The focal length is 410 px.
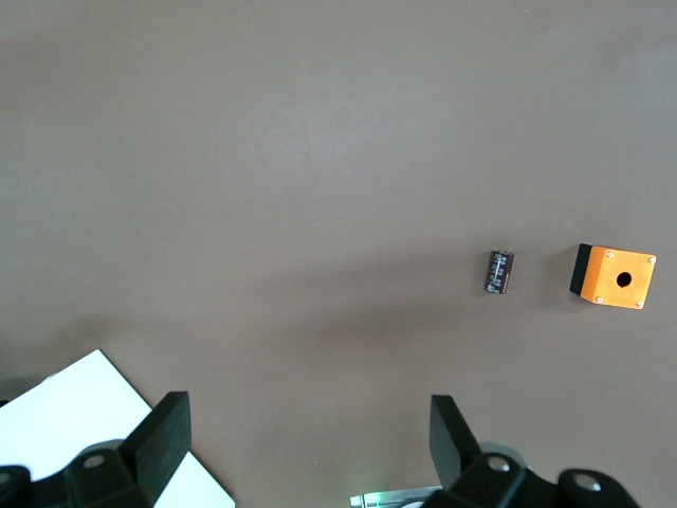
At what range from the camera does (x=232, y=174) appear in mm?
607

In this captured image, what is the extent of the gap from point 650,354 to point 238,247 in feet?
2.18

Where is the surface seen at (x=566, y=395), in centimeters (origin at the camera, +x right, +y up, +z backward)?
(36.3, -22.5, -65.4)

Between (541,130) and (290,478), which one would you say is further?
(290,478)

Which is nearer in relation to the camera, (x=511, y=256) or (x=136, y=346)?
(x=511, y=256)

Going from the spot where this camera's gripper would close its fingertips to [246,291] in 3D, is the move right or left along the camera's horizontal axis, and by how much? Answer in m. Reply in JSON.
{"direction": "left", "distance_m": 0.136}

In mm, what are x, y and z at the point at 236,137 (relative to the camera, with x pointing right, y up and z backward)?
(-153, 173, -598)

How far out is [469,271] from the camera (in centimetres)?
62.4

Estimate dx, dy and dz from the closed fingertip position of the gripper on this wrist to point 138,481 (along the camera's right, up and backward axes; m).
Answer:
(-0.047, -0.004, 0.049)

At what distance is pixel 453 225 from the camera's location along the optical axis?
2.009 feet

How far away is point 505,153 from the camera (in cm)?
59.2

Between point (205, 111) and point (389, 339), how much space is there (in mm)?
440

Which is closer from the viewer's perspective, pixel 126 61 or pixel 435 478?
pixel 126 61

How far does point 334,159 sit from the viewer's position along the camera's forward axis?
0.60 meters

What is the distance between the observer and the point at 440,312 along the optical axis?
636 millimetres

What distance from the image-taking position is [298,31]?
1.870 feet

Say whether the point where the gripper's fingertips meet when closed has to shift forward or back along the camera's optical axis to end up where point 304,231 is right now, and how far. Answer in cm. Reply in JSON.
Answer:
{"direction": "forward", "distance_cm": 45.5}

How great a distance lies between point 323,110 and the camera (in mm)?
588

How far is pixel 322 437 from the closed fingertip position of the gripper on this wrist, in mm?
569

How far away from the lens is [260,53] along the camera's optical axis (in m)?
0.58

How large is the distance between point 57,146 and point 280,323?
1.402 ft

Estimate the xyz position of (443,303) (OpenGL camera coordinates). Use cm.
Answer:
(15.9, -7.4, -63.3)

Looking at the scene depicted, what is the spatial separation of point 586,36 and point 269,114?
0.46m

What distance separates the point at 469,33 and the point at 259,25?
0.29 metres

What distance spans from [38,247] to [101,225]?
10.9 centimetres
